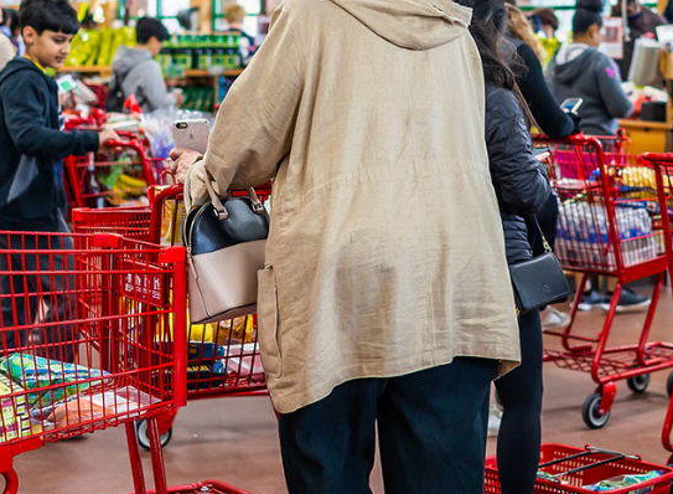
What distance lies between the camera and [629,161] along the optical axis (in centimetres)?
592

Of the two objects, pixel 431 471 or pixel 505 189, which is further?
pixel 505 189

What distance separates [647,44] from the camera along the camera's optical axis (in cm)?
884

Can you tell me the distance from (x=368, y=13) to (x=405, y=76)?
5.4 inches

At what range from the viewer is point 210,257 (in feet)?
9.00

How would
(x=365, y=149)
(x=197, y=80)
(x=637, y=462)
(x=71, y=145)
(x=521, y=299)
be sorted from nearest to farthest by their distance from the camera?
(x=365, y=149)
(x=521, y=299)
(x=637, y=462)
(x=71, y=145)
(x=197, y=80)

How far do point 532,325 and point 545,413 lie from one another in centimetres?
178

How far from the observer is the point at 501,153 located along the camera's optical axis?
3.19 m

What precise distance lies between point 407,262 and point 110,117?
15.8 ft

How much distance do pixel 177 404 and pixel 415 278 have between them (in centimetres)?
62

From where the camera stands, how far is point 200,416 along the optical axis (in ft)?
17.5

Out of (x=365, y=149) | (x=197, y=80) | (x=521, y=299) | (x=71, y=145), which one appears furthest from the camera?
(x=197, y=80)

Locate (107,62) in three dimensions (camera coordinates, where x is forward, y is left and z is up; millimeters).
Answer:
(11173, 1869, 1507)

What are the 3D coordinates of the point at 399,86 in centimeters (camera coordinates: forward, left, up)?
(253, -12, 30)

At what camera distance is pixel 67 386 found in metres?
2.78

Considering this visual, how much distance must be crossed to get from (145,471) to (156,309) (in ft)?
5.93

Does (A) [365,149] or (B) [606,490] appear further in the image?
(B) [606,490]

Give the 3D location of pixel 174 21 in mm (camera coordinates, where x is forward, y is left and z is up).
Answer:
(20918, 2494, 3462)

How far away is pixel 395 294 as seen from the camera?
2513mm

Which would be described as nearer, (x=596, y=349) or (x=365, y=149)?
(x=365, y=149)

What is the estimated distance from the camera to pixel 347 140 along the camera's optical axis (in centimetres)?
250

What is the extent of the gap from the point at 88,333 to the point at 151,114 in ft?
15.9

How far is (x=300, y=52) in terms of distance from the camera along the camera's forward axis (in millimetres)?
2505
